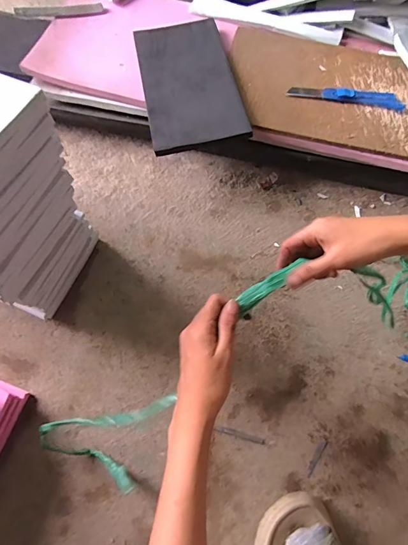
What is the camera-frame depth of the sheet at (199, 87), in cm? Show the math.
Edges: (181, 23), (202, 144)
Real size across the view ≈ 20.5 cm
Size in pixels = √((202 - 181)² + (144 - 23)²) = 123 px
Focal length ≈ 370 px
Distance = focal length × real size / size in pixels = 370 × 20.5 / 123 = 61.7 cm
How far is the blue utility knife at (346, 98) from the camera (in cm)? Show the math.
Edges: (288, 89), (406, 107)
Real size across the view ≈ 20.0 cm
Size in pixels = √((406 - 288)² + (107 - 89)²) = 119 px
Distance = focal length × real size / size in pixels = 370 × 20.0 / 119 = 62.2 cm
